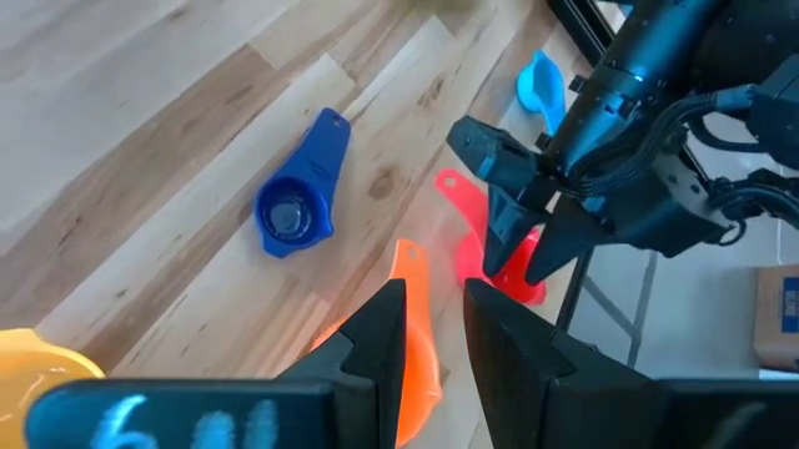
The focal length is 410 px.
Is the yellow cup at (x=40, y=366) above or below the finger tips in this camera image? below
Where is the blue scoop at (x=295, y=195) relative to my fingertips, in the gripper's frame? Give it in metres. left by 0.089 m, then down by 0.023 m, then forward by 0.189 m
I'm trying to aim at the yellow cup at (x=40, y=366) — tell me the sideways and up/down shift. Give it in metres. left by 0.184 m, then down by 0.073 m
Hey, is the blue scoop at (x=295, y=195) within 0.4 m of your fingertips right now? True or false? true
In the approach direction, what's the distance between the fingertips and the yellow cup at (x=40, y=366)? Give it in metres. 0.061 m
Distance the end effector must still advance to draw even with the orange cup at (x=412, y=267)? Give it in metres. 0.172 m
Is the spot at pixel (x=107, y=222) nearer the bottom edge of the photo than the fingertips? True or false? false
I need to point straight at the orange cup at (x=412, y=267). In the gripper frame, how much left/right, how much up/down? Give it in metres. left by 0.003 m, then down by 0.073 m
